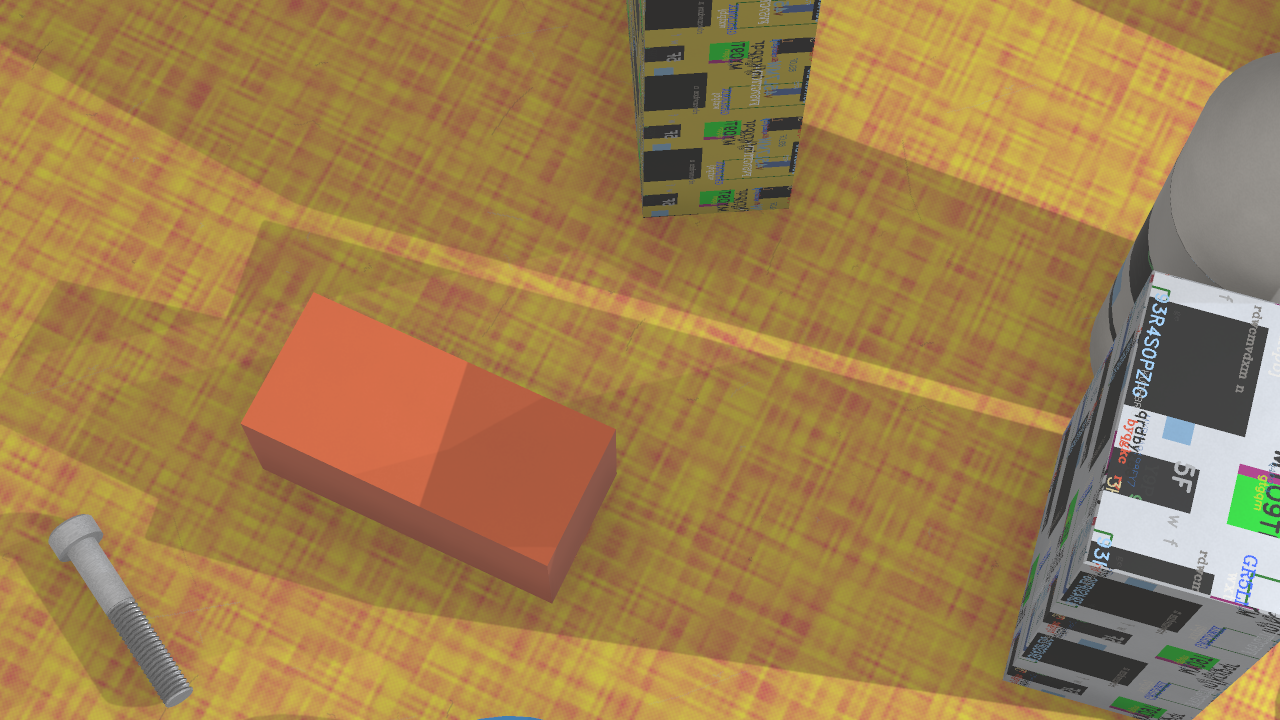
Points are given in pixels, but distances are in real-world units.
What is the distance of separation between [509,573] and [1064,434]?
21.7 centimetres

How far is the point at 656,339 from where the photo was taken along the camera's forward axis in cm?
94.6

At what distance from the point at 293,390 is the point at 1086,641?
11.57 inches

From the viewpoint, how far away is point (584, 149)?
0.972 m

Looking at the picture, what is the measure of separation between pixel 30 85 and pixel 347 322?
0.193 m

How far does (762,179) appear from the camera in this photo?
93.4 cm

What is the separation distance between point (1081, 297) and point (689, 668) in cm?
21.3

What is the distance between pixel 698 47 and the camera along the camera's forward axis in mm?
825

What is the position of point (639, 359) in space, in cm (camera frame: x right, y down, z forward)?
(0.0, 0.0, 94.3)

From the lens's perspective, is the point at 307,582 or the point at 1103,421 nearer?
the point at 1103,421

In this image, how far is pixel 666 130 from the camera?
0.886 m

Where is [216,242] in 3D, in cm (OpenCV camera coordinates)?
(-16.7, -4.6, 95.9)

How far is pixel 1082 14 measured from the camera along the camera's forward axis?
0.993m

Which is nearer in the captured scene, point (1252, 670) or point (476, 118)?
point (1252, 670)

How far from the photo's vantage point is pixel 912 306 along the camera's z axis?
0.951m

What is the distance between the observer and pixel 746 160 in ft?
3.007

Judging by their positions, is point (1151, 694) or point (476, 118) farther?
point (476, 118)
